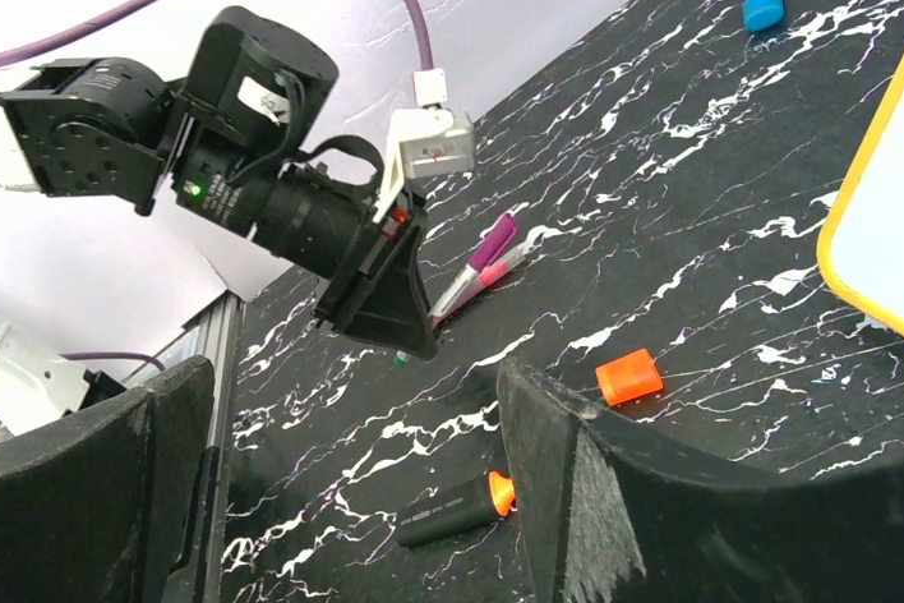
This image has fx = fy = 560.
The gripper stays where it is. In which sideways direction in the picture should the orange cap at pixel (627, 378) be moved to line up with it? Left.
To reach the orange cap at pixel (627, 378), which vertical direction in the picture must the whiteboard at pixel (872, 231) travel? Down.
Which side of the whiteboard at pixel (872, 231) are the gripper jaws on in the image, right or left? Left.
Would a 3 cm advance along the gripper axis move the fingertips beyond the level of the orange cap at pixel (627, 378)? Write 1 for yes and 0 for no. 0
